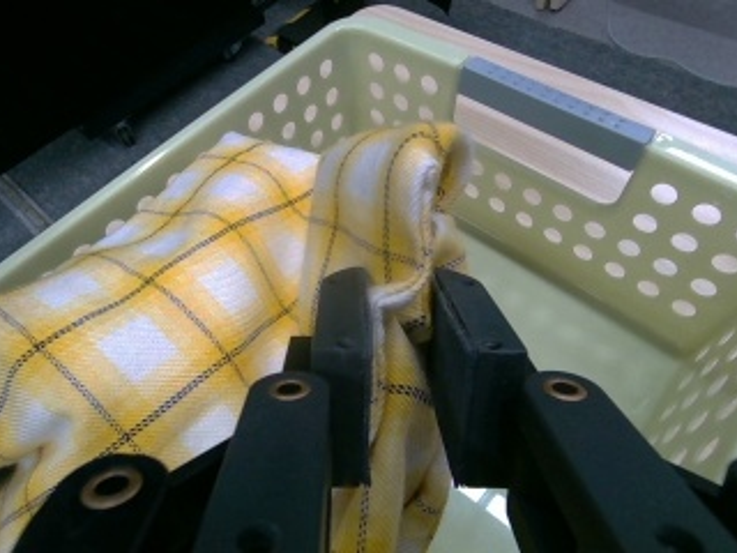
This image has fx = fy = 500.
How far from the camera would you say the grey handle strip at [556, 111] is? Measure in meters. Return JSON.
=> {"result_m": 0.190}
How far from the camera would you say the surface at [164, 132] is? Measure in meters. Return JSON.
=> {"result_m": 1.235}
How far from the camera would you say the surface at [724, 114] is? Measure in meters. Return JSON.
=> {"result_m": 1.253}
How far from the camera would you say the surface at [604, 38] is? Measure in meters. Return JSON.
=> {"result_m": 1.435}
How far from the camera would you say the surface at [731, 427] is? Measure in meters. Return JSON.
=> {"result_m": 0.133}
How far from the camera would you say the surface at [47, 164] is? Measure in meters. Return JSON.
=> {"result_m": 1.166}
